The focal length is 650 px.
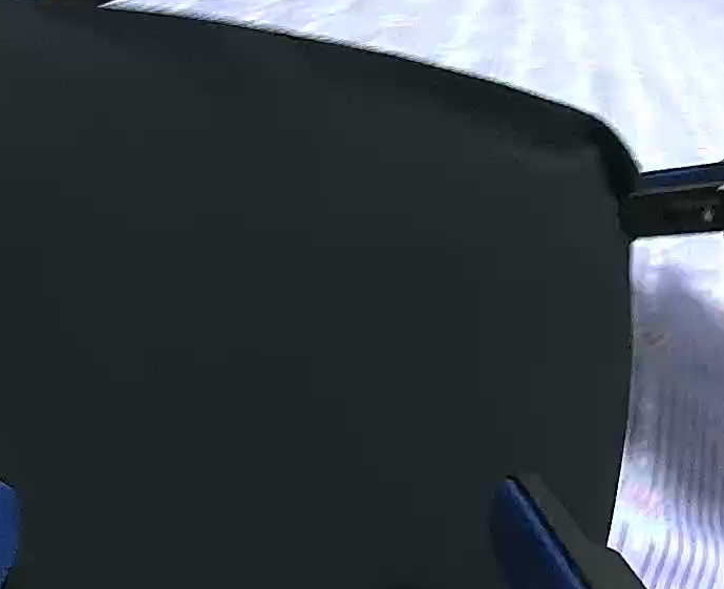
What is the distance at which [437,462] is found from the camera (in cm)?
15.8

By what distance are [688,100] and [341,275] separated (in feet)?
1.575

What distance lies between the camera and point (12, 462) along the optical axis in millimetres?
125

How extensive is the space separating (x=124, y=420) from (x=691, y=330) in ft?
0.872

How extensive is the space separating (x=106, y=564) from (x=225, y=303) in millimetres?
78

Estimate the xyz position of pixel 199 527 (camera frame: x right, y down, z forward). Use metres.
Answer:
(-0.034, 0.050, 0.130)

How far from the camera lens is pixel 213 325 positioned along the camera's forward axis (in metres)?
0.166

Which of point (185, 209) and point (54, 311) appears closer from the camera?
point (54, 311)

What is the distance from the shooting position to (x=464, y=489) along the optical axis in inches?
6.08

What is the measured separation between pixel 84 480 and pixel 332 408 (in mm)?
63

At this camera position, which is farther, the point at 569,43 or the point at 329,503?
the point at 569,43

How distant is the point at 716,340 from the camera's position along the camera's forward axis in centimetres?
29.0

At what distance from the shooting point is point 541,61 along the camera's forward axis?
1.567 feet

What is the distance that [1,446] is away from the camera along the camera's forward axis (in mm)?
127

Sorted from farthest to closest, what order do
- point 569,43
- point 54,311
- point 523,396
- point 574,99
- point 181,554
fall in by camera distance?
1. point 569,43
2. point 574,99
3. point 523,396
4. point 54,311
5. point 181,554

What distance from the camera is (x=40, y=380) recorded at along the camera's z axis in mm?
141

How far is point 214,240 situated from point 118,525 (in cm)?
9.0

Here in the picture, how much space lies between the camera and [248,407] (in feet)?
0.503

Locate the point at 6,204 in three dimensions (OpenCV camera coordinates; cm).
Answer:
(-10.7, -2.8, 17.3)

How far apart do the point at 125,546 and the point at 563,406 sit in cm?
12.5

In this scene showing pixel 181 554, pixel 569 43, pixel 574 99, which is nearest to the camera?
pixel 181 554

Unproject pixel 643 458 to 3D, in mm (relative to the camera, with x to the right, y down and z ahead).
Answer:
(114, 63, 235)

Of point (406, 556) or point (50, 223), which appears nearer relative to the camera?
point (406, 556)
